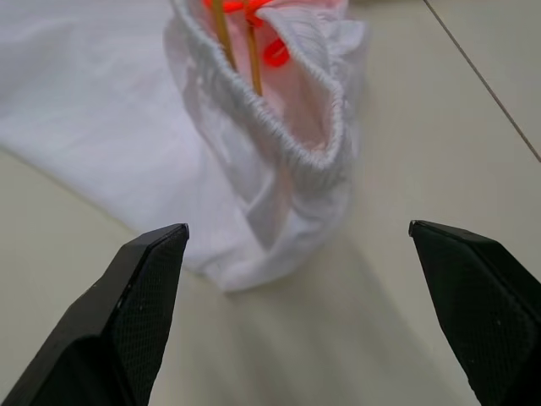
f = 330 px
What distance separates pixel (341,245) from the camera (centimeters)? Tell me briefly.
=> Pixel (341,245) appears at a camera distance of 16.5 centimeters.
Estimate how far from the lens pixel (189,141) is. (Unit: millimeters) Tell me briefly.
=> From the lens, pixel (189,141) is about 181 millimeters away.
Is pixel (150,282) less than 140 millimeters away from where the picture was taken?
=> yes
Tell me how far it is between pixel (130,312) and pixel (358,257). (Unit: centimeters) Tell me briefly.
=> The distance of pixel (130,312) from pixel (358,257) is about 12.5 centimeters.
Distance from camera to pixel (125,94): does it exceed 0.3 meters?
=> no
